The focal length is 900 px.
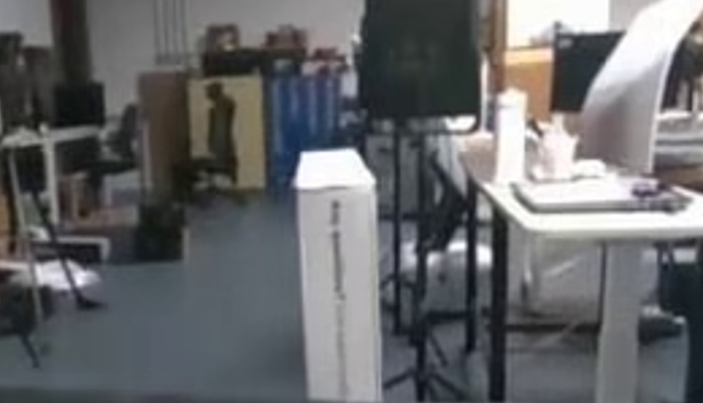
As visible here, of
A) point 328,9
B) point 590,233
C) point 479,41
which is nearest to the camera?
point 590,233

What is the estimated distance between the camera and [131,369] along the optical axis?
321.0cm

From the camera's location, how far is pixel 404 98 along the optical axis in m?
2.30

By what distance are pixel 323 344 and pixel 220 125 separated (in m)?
6.22

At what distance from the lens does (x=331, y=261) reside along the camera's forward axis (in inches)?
51.17

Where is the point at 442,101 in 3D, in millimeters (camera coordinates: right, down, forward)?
(208, -234, 2257)

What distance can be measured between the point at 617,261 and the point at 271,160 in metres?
6.09

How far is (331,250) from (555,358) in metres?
2.14

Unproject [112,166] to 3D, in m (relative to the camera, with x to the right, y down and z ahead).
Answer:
(-1.839, -0.270, 6.759)

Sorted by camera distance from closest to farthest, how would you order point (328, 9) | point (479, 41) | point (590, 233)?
point (590, 233) < point (479, 41) < point (328, 9)

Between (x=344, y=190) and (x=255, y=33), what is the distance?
6.48 metres

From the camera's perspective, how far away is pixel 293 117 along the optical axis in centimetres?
743.7

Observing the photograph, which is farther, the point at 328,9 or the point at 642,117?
the point at 328,9

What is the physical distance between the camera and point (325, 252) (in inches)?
51.15

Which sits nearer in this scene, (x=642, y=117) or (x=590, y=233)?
(x=590, y=233)

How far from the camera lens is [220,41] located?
24.748ft

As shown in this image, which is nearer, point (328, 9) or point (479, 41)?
point (479, 41)

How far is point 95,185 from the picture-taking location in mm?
6731

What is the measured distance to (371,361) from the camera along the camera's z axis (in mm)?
1319

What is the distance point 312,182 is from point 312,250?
105mm

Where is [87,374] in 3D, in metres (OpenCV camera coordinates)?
(-0.967, 0.630, 3.146)

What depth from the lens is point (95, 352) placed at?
340.9 cm

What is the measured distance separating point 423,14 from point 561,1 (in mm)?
5090
